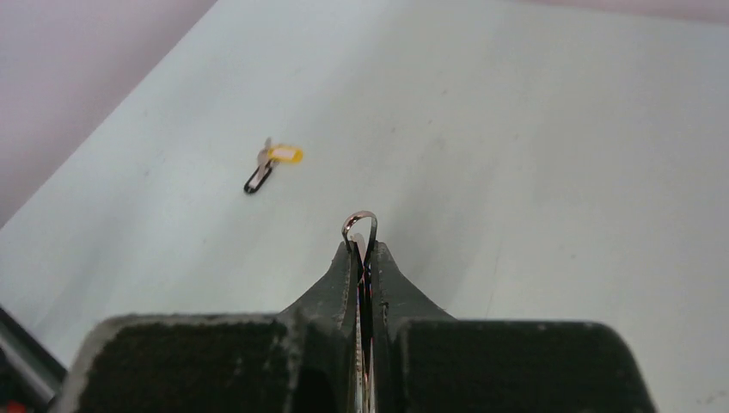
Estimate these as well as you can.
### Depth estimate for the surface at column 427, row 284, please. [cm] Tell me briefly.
Looks like 37.2 centimetres.

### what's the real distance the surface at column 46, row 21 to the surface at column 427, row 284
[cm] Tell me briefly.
Approximately 69.5 centimetres.

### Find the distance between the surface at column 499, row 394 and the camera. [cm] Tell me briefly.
The depth is 3.1 centimetres.

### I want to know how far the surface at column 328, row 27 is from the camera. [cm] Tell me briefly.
Roughly 60.3 centimetres.

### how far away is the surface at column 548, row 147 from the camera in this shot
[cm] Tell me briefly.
41.4 centimetres.

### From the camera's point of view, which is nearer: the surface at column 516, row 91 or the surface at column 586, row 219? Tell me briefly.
The surface at column 586, row 219 is nearer the lens.

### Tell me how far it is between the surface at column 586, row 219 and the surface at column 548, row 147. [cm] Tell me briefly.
About 9.4 centimetres, straight-line.

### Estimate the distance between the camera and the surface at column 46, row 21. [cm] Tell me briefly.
Depth: 56.8 centimetres.

